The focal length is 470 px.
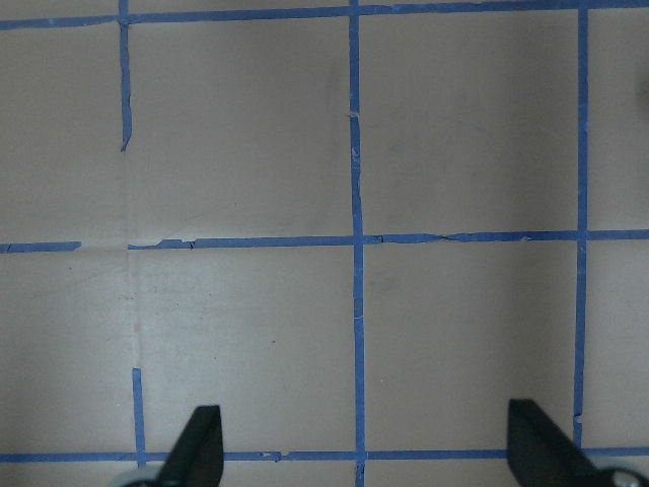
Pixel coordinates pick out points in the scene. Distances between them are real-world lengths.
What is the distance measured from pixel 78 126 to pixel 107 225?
0.111m

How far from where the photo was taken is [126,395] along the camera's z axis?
0.528 meters

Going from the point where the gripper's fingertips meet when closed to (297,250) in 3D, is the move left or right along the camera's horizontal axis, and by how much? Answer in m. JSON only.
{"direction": "left", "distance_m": 0.043}

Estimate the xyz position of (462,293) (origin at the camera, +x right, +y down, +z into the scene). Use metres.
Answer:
(0.148, 0.054, 0.511)

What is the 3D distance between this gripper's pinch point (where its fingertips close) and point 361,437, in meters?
0.398

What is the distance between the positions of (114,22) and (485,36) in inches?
15.42

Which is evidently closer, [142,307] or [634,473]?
[634,473]

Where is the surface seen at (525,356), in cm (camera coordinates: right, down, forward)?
(21.7, 12.3, 51.4)

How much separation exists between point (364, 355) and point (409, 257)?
11.9 centimetres

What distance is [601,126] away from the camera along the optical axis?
49.4 centimetres

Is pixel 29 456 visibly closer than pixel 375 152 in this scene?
No

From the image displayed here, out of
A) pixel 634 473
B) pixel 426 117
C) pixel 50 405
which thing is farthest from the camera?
pixel 50 405

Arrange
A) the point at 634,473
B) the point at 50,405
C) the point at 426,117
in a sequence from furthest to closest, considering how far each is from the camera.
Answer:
the point at 50,405
the point at 426,117
the point at 634,473

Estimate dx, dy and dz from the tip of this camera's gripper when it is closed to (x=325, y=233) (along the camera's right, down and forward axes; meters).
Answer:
(-0.013, -0.068, 0.350)

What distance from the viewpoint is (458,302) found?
1.679 feet

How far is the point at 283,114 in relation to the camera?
1.647 feet

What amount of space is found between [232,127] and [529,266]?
0.352 metres

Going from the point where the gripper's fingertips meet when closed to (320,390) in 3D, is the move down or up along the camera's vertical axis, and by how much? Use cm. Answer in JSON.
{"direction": "down", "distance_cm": 10.4}

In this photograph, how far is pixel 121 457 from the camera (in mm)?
533

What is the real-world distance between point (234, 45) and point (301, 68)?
7.5 centimetres

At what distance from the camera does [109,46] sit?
502 millimetres

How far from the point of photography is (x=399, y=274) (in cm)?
51.1

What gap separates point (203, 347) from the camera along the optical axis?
522 mm

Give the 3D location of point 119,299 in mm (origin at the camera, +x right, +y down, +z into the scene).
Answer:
(-229, 62, 520)

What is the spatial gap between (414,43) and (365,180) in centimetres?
15.1

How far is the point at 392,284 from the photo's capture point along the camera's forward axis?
51.2 centimetres
